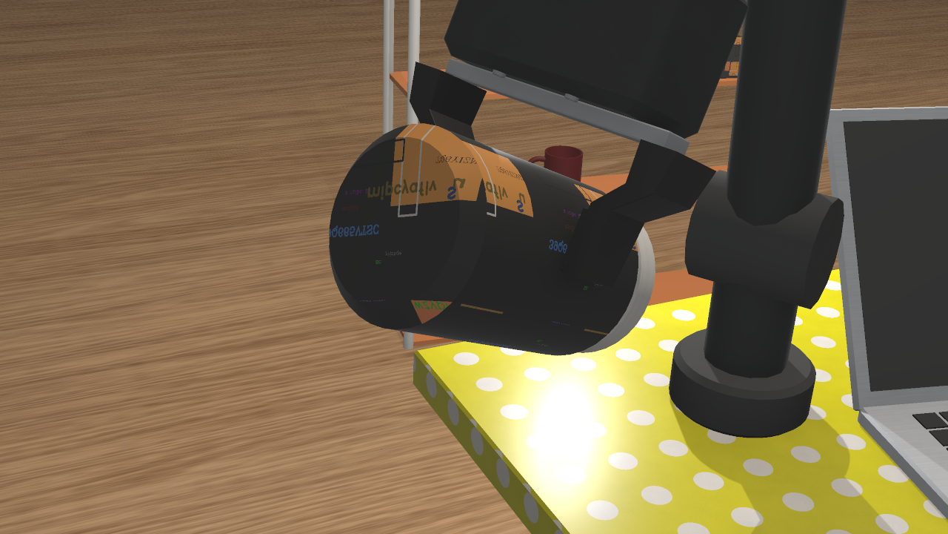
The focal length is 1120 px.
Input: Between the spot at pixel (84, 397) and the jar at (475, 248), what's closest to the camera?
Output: jar at (475, 248)
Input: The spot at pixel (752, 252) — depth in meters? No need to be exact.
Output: 0.67
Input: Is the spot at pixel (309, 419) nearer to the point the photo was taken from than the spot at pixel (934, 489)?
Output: no
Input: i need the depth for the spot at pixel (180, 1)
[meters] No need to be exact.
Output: 4.53
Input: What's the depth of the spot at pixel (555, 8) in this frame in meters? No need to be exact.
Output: 0.38
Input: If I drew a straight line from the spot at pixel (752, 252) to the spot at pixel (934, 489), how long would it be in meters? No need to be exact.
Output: 0.17
